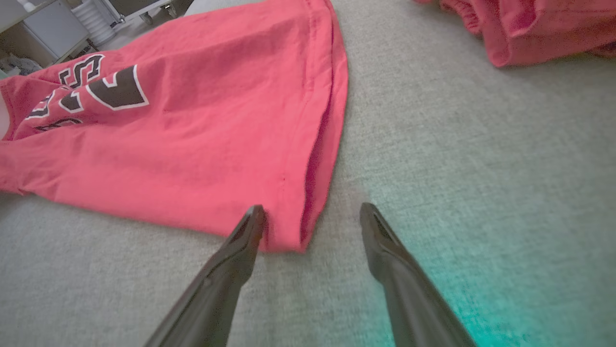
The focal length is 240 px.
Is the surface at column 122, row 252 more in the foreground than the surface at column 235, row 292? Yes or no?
no
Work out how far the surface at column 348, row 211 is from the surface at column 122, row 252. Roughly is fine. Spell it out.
twelve centimetres
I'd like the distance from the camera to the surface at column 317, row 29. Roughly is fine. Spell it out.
sixteen centimetres
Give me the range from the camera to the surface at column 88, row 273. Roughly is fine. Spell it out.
twelve centimetres
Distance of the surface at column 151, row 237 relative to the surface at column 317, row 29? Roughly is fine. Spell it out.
seventeen centimetres
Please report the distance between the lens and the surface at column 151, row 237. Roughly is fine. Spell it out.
twelve centimetres
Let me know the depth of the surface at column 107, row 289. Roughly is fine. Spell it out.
eleven centimetres
